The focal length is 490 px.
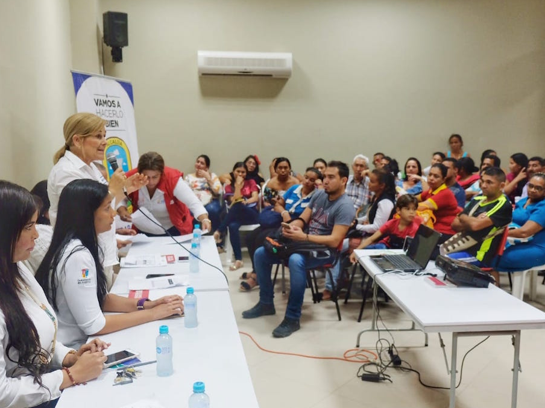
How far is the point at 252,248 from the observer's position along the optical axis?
528cm

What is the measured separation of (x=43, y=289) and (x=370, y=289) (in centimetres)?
325

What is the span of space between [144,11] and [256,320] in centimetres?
497

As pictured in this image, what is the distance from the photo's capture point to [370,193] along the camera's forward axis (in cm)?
556

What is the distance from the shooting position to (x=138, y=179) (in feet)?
10.3

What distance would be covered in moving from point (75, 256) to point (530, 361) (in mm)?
2960

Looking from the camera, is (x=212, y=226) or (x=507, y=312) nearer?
(x=507, y=312)

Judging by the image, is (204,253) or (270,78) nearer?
(204,253)

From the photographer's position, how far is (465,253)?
3835mm

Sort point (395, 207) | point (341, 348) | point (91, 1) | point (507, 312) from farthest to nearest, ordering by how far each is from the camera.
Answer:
point (91, 1) > point (395, 207) > point (341, 348) > point (507, 312)

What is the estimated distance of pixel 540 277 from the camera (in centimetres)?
529

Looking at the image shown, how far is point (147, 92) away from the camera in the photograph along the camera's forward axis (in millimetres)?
7094

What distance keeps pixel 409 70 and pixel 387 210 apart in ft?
12.5

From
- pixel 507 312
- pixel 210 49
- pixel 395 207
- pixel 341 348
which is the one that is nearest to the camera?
pixel 507 312

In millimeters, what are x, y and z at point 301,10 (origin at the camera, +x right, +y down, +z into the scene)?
(421, -2843, 7230)

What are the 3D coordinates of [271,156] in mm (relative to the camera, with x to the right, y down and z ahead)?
(-12, -719, 7397)

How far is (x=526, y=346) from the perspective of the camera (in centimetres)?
351

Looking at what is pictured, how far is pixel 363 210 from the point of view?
16.7 feet

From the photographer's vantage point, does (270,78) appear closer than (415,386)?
No

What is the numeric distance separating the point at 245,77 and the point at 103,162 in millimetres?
2995

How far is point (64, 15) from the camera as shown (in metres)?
5.47

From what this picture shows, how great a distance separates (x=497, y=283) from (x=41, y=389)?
3.74m

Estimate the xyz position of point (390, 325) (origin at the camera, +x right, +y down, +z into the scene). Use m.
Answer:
(0.95, 0.98, 3.96)
